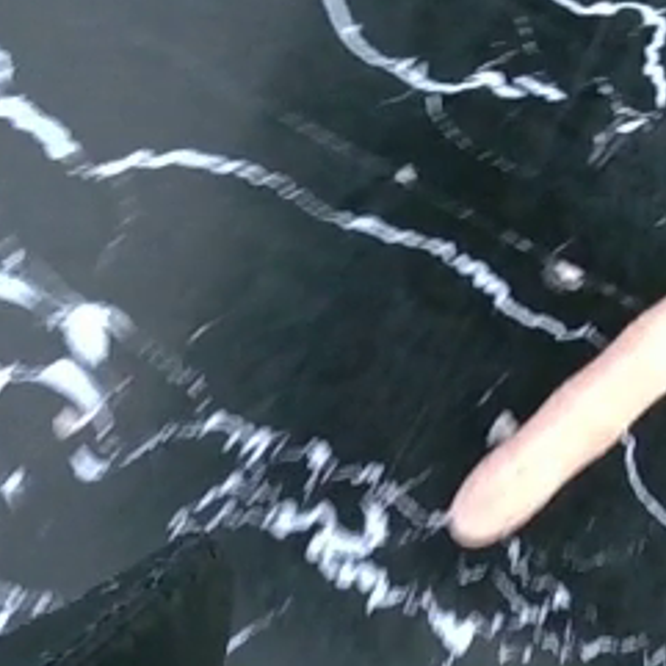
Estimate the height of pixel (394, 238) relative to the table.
0.0 inches
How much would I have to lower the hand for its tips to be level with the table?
1.2 inches
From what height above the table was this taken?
6.6 inches
